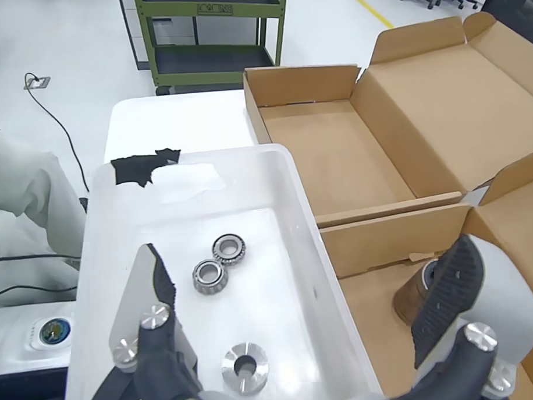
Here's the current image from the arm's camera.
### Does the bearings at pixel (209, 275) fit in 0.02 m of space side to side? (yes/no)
no

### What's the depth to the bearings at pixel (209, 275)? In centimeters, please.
About 31.2 cm from the camera.

